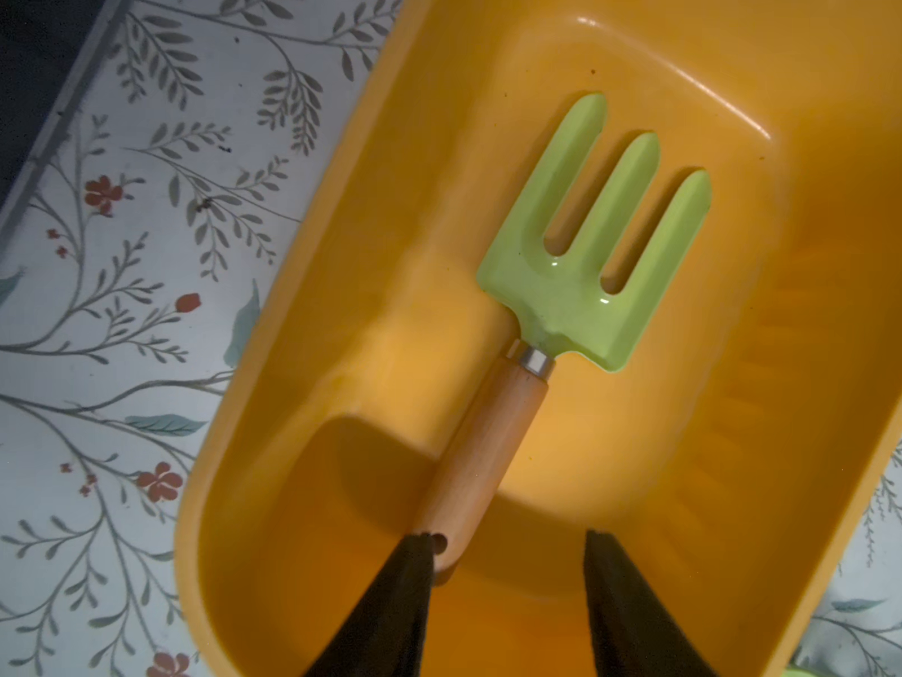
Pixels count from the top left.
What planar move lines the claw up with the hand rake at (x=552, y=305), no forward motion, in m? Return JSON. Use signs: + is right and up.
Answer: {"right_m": 0.021, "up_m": 0.030}
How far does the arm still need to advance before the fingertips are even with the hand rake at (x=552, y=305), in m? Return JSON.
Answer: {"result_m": 0.080}
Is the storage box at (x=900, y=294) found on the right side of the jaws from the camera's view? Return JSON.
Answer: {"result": true}
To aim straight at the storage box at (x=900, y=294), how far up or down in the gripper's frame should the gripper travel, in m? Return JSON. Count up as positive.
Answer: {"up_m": 0.046}
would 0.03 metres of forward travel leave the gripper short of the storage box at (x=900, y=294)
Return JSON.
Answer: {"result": true}
